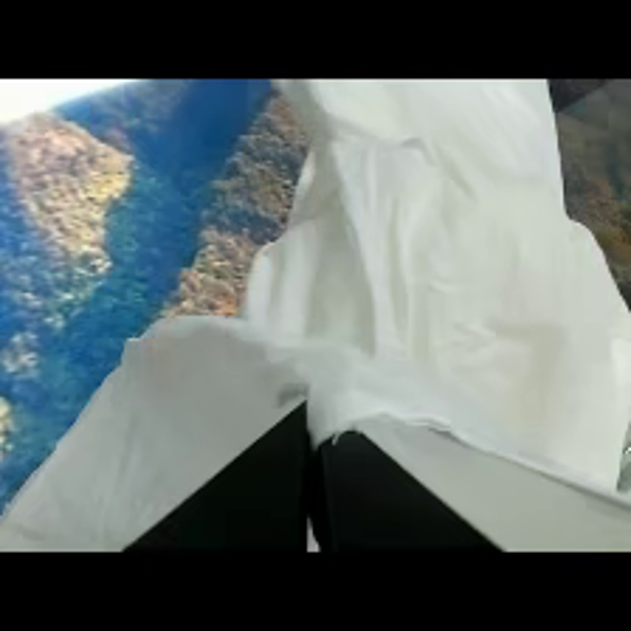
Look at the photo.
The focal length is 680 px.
How far off is the spot at pixel (136, 288) from whoever took this picture?
Options: 61.6 centimetres | 37.0 centimetres
37.0 centimetres
Which lies at a shorter distance from the camera: the spot at pixel (398, 474) or the spot at pixel (285, 173)?
Options: the spot at pixel (285, 173) | the spot at pixel (398, 474)
the spot at pixel (398, 474)
Which object, the spot at pixel (252, 311) or the spot at pixel (626, 139), has more distance to the camera?
Options: the spot at pixel (626, 139) | the spot at pixel (252, 311)
the spot at pixel (626, 139)
What's the distance to the spot at pixel (316, 263) from the camera position?
Options: 19.7 centimetres | 38.5 centimetres
38.5 centimetres
Need depth of the spot at pixel (590, 170) from the camera.
Options: 25.9 centimetres | 39.4 centimetres | 60.0 centimetres
60.0 centimetres
